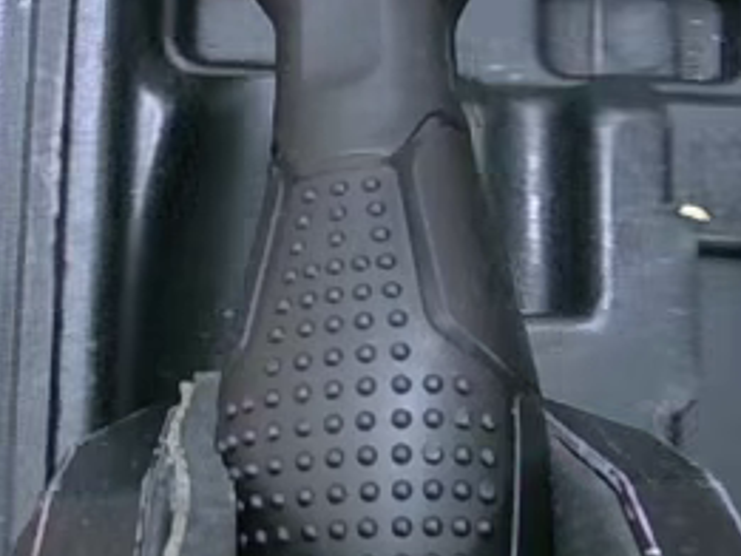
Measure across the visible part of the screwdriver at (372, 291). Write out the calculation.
Actual size ≈ 1.9 cm
Edge pixels: (248, 304), (508, 278)
Size in the image = √((508 - 248)² + (304 - 278)²) = 261 px
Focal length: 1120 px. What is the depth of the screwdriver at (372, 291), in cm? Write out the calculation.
Distance = focal length × actual size / size in the image = 1120 × 1.9 / 261 = 8.2 cm
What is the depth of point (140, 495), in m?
0.07
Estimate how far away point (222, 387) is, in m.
0.08
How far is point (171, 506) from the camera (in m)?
0.07
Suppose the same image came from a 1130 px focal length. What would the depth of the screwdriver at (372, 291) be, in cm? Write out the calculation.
Distance = focal length × actual size / size in the image = 1130 × 1.9 / 261 = 8.2 cm
